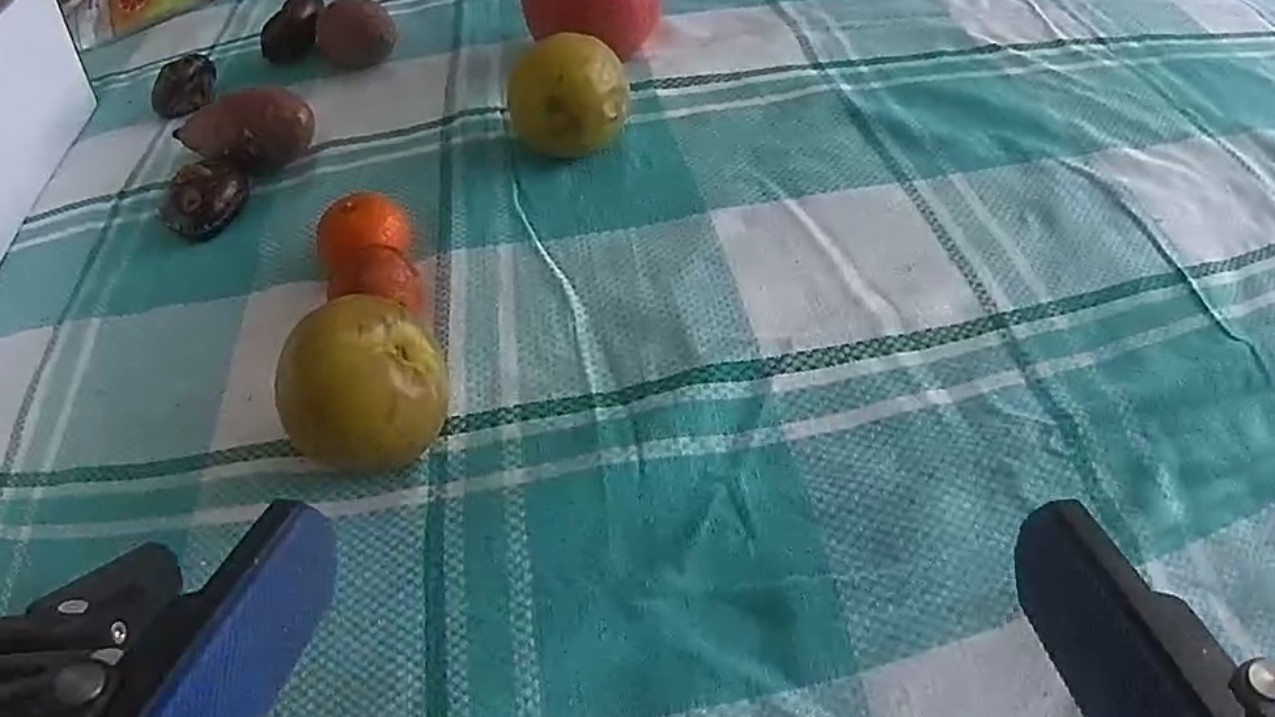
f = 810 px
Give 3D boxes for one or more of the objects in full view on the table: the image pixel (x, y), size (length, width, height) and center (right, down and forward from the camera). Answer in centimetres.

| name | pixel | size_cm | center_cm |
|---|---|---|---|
| yellow-green round fruit | [360, 385] | [4.5, 3.4, 4.5] | [-7.3, 1.4, 21.1] |

